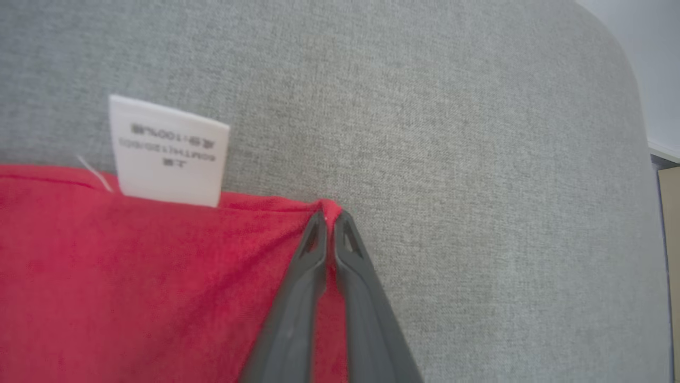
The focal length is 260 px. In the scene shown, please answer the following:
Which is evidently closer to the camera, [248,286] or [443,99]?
[248,286]

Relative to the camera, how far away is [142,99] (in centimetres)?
8.7

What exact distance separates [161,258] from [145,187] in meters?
0.02

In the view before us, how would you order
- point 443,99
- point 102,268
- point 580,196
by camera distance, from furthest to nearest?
point 580,196 → point 443,99 → point 102,268

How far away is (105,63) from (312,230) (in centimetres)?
9.2

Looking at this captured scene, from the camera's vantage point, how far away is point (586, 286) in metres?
0.14

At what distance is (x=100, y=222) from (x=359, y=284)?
0.273ft

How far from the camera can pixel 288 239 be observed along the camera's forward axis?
0.318 feet

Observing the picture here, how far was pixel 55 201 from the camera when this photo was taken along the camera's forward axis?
76 mm

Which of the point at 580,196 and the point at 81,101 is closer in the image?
the point at 81,101

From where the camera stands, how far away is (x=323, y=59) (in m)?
0.11

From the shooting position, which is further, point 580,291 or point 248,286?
point 580,291

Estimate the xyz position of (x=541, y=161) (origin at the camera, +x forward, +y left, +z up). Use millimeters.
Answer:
(138, -109, 26)

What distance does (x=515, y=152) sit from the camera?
0.13 meters

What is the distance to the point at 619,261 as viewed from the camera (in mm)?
151

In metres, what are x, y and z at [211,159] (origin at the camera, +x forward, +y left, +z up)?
(0.071, 0.036, 0.014)

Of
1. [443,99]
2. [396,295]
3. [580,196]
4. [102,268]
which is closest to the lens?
[102,268]

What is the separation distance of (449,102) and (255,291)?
0.395ft

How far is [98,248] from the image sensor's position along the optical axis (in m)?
0.08

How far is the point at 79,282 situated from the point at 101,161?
0.04 m

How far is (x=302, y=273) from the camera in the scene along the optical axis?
0.07 m

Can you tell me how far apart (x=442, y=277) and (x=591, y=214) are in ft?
0.37

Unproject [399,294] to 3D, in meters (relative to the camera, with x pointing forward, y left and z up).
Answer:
(0.104, -0.024, -0.034)
